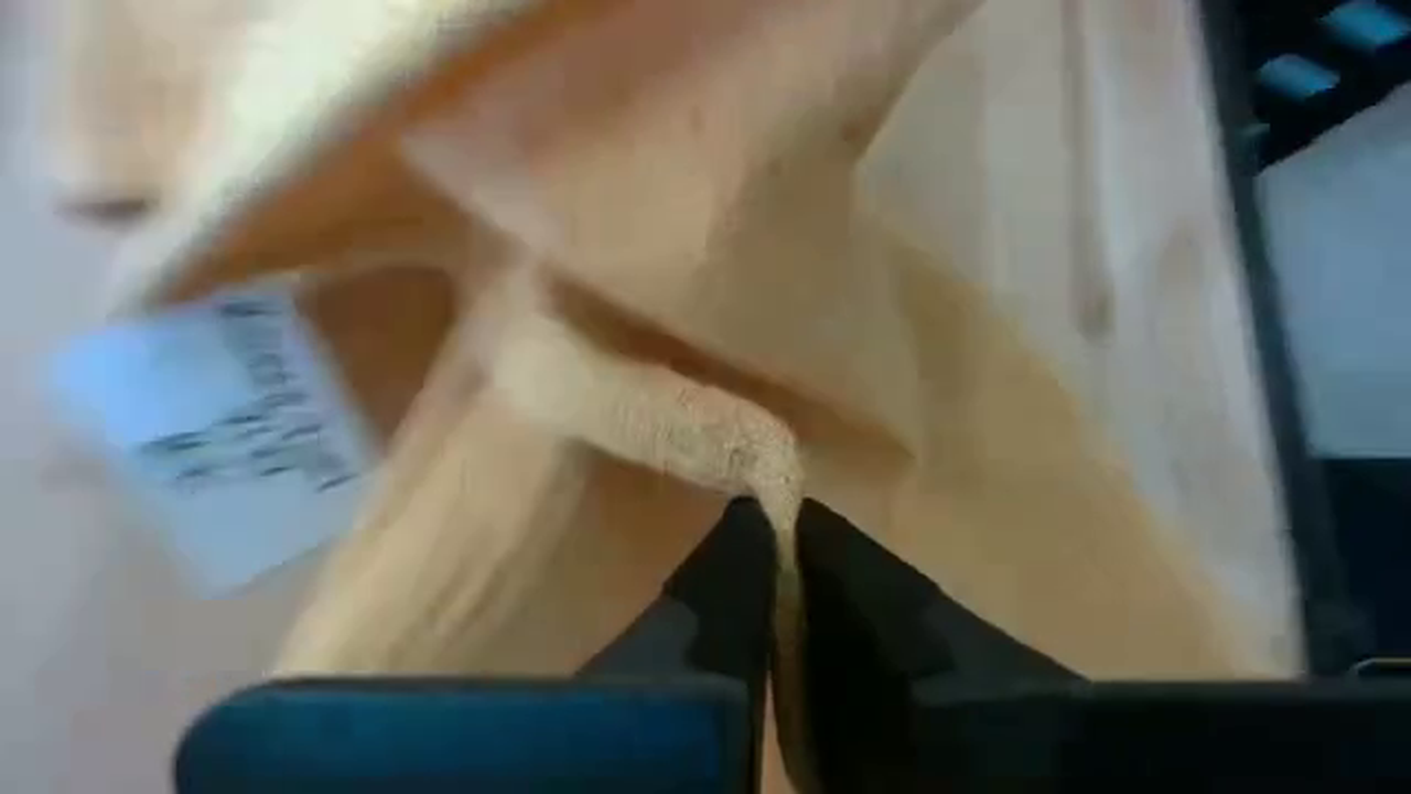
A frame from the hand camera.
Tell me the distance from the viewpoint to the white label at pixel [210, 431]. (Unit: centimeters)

15.0 cm.

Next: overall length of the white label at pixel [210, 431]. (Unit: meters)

0.063 m.

